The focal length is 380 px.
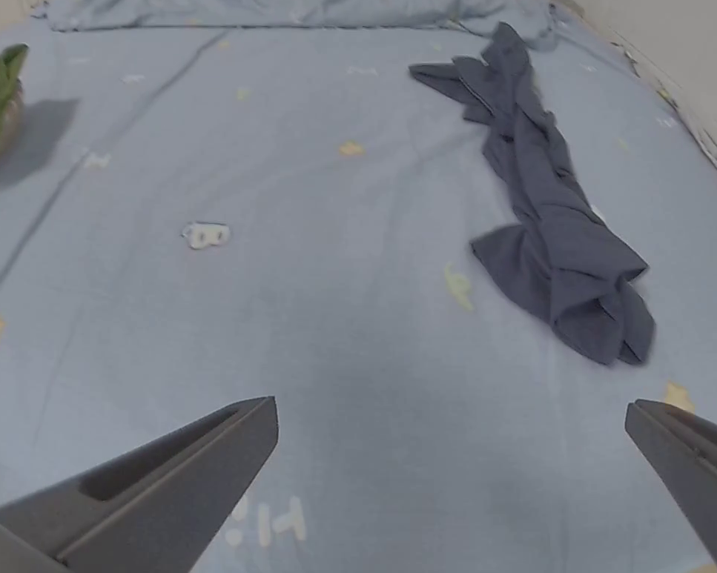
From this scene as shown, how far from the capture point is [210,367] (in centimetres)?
28.7

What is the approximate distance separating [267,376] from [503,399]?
173 millimetres

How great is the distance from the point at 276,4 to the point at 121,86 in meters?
0.409

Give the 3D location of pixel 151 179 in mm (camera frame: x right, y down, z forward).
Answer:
(-240, -113, 414)

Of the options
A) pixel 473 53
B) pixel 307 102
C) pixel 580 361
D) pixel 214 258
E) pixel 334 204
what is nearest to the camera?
pixel 580 361

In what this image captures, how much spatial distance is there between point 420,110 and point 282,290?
0.357 m

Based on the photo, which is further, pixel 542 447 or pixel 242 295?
pixel 242 295

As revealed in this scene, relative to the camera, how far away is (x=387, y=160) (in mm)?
442

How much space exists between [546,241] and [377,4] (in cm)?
73.5

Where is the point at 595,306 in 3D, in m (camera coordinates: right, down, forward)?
(0.190, 0.022, 0.276)

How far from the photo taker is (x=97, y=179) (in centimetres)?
41.3

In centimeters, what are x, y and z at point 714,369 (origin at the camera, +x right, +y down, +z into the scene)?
(32.2, 9.4, 26.2)

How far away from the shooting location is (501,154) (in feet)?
1.455

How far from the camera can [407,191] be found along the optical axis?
0.409 m

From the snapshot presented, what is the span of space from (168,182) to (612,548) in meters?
0.519

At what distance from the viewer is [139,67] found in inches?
23.62

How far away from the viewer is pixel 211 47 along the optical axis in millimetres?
652

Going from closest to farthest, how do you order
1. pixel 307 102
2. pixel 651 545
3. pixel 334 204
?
pixel 651 545
pixel 334 204
pixel 307 102

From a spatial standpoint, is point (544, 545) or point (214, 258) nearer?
point (544, 545)

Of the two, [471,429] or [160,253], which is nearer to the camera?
[471,429]

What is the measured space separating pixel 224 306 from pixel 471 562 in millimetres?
256

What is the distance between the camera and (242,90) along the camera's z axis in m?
0.542

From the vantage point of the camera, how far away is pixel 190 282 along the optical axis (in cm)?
33.3
